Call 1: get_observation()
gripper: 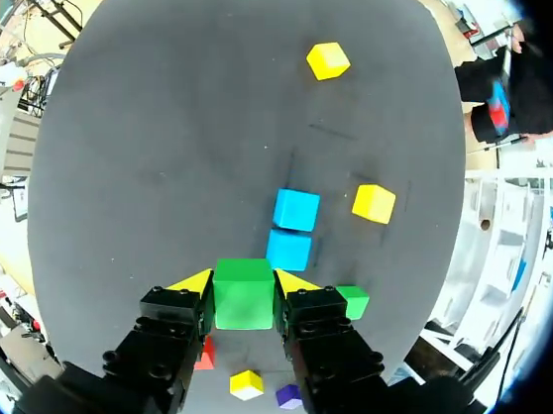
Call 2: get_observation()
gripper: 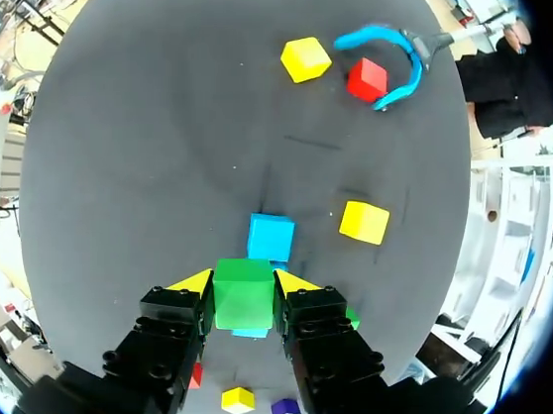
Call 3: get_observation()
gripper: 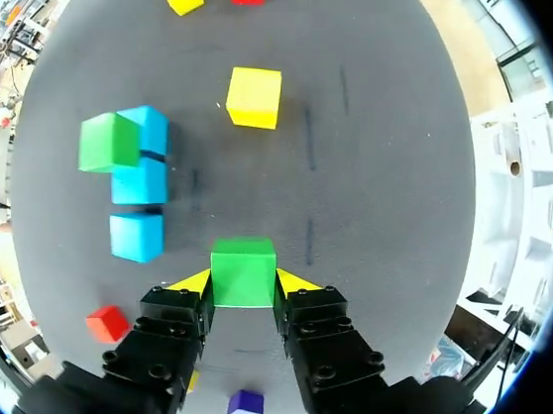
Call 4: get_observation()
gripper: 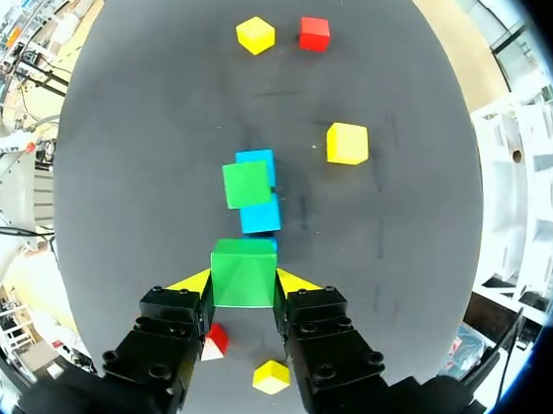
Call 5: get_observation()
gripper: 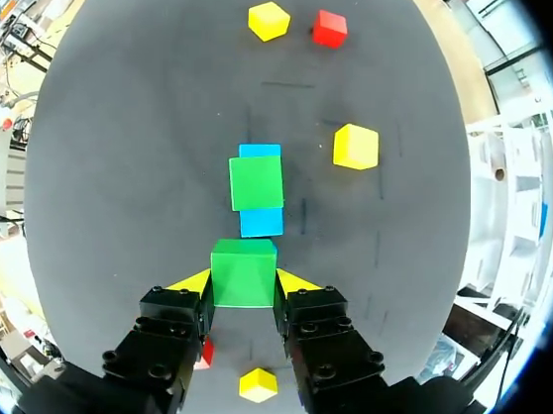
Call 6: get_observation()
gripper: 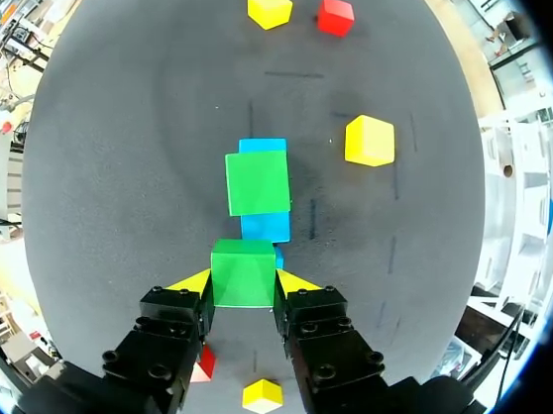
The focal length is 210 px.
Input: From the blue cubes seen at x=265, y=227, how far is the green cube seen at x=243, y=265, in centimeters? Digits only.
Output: 3.5
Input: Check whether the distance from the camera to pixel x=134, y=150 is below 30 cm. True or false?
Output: true
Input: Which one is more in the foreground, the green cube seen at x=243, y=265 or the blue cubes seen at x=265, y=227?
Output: green cube
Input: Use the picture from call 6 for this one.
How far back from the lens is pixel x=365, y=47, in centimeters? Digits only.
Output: 15.9
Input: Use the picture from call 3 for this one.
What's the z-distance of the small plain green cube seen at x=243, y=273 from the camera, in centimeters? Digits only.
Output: 9.2
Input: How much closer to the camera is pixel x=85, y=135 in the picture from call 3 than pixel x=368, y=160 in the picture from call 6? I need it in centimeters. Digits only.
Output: 7.0
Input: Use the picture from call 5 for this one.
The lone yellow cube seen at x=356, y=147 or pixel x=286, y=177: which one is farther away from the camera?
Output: pixel x=286, y=177
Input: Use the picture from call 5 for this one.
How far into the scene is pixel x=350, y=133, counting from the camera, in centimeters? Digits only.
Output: 15.4
